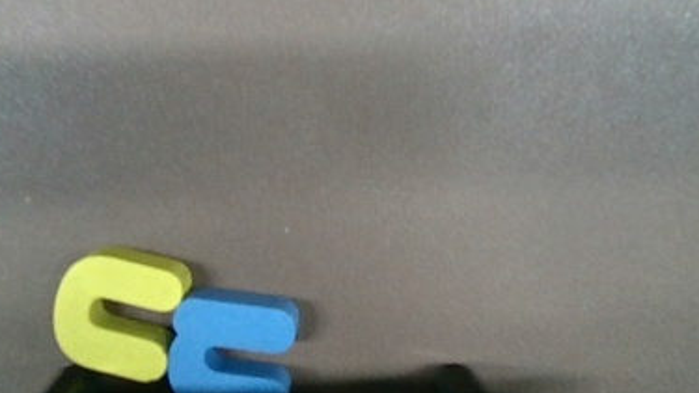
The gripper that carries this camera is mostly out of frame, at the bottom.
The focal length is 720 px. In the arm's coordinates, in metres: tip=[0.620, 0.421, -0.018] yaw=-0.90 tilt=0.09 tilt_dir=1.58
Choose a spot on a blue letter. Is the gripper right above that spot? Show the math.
Blue letter: at (228, 384)
Where the gripper would land: (271, 380)
Offset right in the picture ≈ -0.006 m
Offset up in the picture ≈ 0.007 m
Picture right, in the arm's axes = (cos(yaw), sin(yaw)) = (cos(-0.90), sin(-0.90)) = (0.622, -0.783)
Picture up, in the arm's axes = (-sin(yaw), cos(yaw)) = (0.783, 0.622)
Move = offset right × picture right + offset up × picture up = -0.006 × (0.622, -0.783) + 0.007 × (0.783, 0.622) = (0.002, 0.009) m
Goal = tip + move = (0.620, 0.421) + (0.002, 0.009) = (0.622, 0.430) m
Distance to move = √(0.002² + 0.009²) = 0.009 m
Lined up (within 0.02 m)? 0.009 < 0.02, so yes
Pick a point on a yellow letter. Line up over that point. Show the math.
Yellow letter: at (116, 313)
Where the gripper would land: (271, 380)
Offset right in the picture ≈ -0.030 m
Offset up in the picture ≈ 0.020 m
Picture right, in the arm's axes = (cos(yaw), sin(yaw)) = (cos(-0.90), sin(-0.90)) = (0.622, -0.783)
Picture up, in the arm's axes = (-sin(yaw), cos(yaw)) = (0.783, 0.622)
Move = offset right × picture right + offset up × picture up = -0.030 × (0.622, -0.783) + 0.020 × (0.783, 0.622) = (-0.003, 0.036) m
Goal = tip + move = (0.620, 0.421) + (-0.003, 0.036) = (0.617, 0.457) m
Distance to move = √((-0.003)² + 0.036²) = 0.036 m
Already lined up (within 0.02 m)? 0.036 ≥ 0.02, so no
